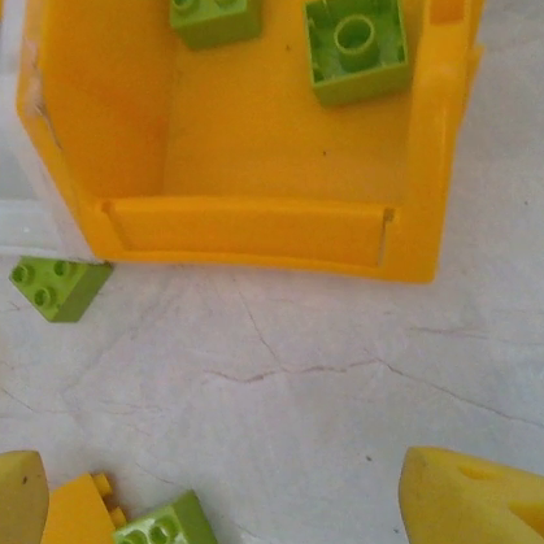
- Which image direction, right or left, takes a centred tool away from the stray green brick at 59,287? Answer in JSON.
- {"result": "right"}
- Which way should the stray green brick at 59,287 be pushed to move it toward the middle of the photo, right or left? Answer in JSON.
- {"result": "right"}
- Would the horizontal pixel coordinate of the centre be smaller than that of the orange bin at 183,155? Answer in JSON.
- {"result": "no"}
